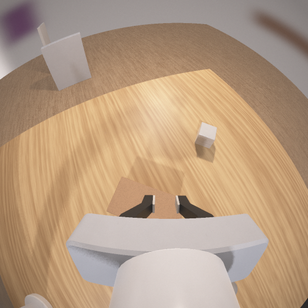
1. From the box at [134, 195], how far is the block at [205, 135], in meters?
0.224 meters
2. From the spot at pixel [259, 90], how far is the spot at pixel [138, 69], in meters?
2.047 meters
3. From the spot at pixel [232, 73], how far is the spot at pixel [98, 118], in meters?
2.675 meters
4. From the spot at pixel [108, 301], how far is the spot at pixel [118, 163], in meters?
0.331 meters
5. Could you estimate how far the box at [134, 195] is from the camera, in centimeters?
Somewhere near 23.6 centimeters.
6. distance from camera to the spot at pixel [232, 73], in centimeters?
About 216.8 centimeters.
